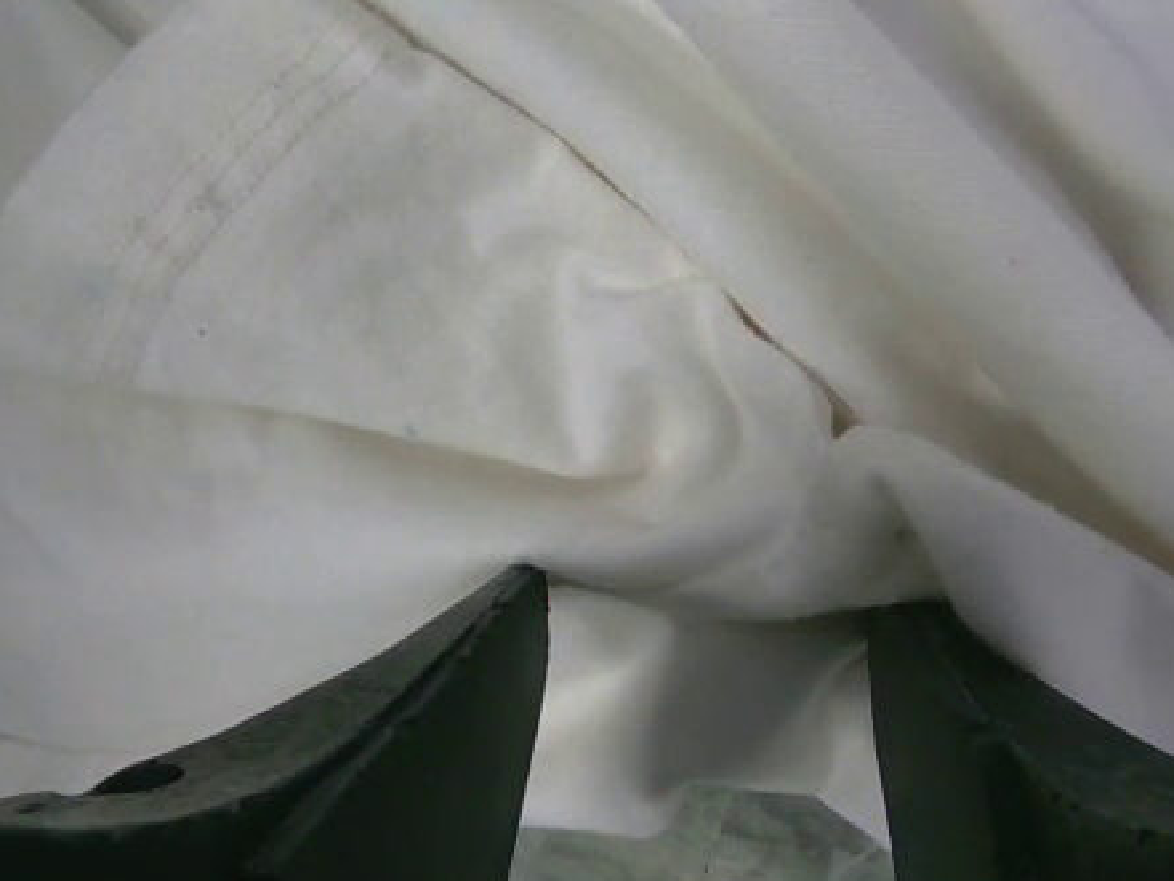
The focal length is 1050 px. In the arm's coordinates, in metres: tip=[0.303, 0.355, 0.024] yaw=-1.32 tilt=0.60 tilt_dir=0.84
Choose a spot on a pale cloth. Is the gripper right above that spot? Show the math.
Pale cloth: at (765, 235)
Where the gripper would land: (705, 592)
Gap right in the image ~ 0.009 m
Gap up in the image ~ 0.051 m
Image right, in the arm's axes = (cos(yaw), sin(yaw)) = (cos(-1.32), sin(-1.32)) = (0.248, -0.969)
Image up, in the arm's axes = (-sin(yaw), cos(yaw)) = (0.969, 0.248)
Move = gap right * image right + gap up * image up = 0.009 * (0.248, -0.969) + 0.051 * (0.969, 0.248) = (0.052, 0.004) m
Goal = tip + move = (0.303, 0.355) + (0.052, 0.004) = (0.355, 0.359) m
Length of the move = sqrt(0.052**2 + 0.004**2) = 0.052 m
Lined up (within 0.02 m)? 0.052 >= 0.02, so no
